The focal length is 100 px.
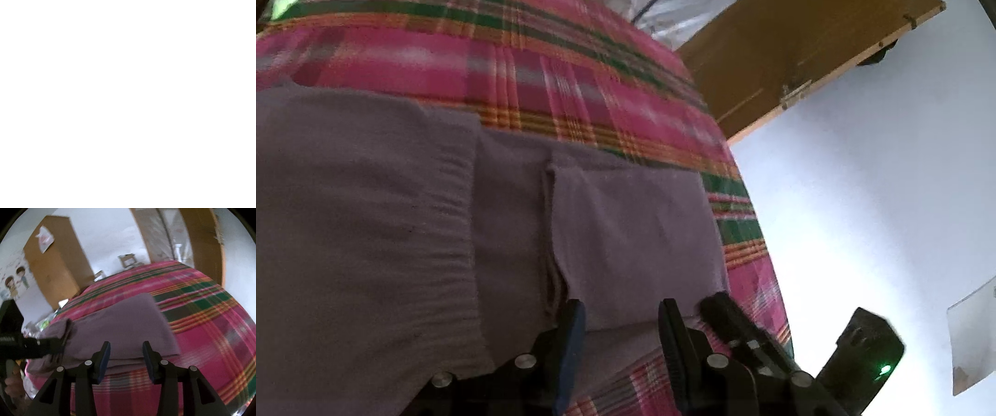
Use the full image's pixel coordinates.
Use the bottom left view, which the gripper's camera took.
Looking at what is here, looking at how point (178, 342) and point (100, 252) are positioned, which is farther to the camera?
point (100, 252)

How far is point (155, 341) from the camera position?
13.4 centimetres

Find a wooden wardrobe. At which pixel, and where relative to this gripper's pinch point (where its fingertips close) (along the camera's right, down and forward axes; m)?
[56, 260], offset (-0.910, -0.759, 0.720)

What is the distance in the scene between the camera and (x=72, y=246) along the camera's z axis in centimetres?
100.0

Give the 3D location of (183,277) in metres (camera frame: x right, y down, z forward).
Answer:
(0.201, -0.145, 0.291)

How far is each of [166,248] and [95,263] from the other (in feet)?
4.122

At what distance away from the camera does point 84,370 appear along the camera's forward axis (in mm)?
65

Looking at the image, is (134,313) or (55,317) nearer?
(134,313)

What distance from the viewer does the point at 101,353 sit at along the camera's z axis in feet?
0.300

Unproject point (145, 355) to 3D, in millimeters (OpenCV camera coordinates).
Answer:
(19, 39, 99)

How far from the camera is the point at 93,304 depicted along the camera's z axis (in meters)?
0.359

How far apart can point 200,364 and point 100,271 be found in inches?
68.31

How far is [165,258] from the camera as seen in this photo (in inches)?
56.36

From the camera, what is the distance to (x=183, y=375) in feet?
0.201

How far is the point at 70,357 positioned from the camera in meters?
0.172

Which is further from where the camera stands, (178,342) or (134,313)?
(134,313)

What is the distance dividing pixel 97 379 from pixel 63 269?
135.4 centimetres

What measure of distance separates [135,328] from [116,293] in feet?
0.755
